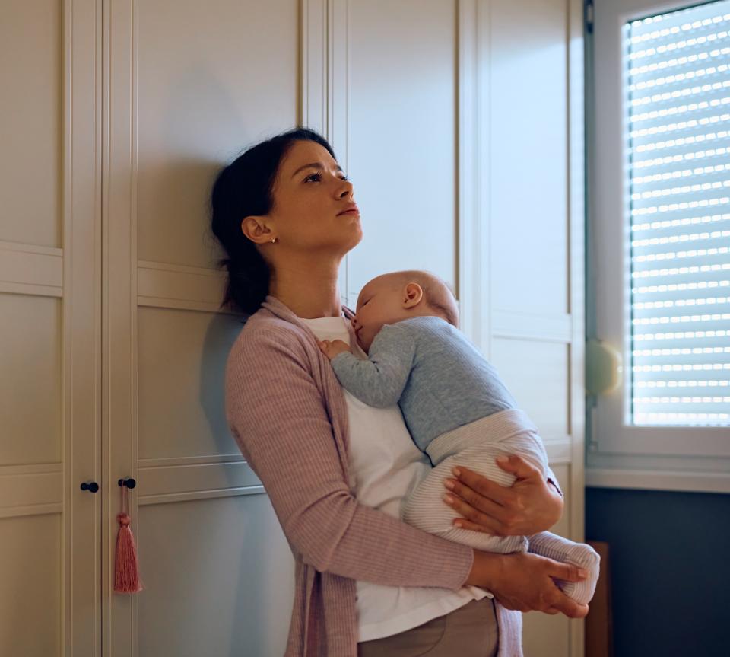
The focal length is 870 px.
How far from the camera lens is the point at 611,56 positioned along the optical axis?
9.65 ft

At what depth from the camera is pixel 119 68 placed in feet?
4.87

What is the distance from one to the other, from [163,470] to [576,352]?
166 cm

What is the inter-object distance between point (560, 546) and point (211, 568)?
24.8 inches

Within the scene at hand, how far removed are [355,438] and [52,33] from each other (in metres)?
0.81

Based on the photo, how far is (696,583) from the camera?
2654 millimetres

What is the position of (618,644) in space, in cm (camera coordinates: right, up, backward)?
(81, -101, -277)

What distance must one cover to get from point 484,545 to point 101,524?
62 cm

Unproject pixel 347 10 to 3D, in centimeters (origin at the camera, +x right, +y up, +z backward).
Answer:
(-4, 73, -199)

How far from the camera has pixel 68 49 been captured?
140 centimetres

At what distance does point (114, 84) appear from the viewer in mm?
1473

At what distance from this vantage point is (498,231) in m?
2.48

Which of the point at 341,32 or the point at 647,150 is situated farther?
the point at 647,150

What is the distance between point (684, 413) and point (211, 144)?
1793 millimetres

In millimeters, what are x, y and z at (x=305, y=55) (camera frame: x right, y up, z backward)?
(-128, 584, -1858)

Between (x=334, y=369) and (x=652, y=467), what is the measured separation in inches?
66.5

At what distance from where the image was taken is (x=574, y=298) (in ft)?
9.23

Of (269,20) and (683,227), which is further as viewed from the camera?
(683,227)

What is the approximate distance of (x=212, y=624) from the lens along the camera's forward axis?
1.60m

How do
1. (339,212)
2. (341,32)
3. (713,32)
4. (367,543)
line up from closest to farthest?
(367,543), (339,212), (341,32), (713,32)

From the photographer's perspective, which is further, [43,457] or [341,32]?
[341,32]

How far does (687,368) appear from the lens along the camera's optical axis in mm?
2734

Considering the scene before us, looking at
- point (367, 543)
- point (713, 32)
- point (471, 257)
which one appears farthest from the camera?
point (713, 32)
